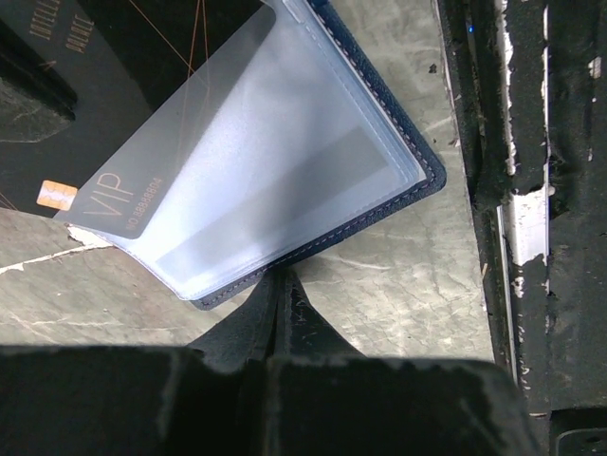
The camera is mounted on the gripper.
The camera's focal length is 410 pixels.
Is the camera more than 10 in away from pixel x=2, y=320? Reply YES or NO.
NO
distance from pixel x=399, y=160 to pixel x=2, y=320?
Around 19 cm, point to point.
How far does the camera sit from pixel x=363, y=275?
15 cm.
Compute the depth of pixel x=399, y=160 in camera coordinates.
It's roughly 11 cm from the lens.
